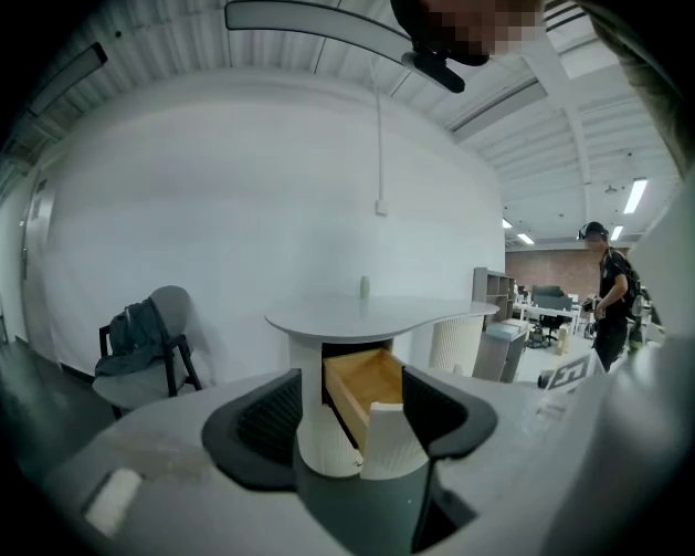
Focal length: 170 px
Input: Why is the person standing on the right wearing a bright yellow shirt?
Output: The shirt of the person standing on the right is dark, not bright yellow.
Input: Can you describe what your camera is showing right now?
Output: My gripper is in front of a white desk with a curved top and an open drawer, with a chair against the wall on the left and an office area with a person standing on the right.
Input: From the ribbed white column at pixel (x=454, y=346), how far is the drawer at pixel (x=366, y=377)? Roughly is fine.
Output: About 55 cm
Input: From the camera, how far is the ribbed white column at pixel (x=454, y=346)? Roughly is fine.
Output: About 74 cm
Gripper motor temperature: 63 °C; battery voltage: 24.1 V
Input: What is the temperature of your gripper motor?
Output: 63 °C
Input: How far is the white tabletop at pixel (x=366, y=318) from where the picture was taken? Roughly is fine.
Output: About 47 cm
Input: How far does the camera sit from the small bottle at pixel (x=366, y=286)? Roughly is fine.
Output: About 88 cm
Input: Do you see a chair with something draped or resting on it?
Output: Yes, the chair on the left has a dark item on it.
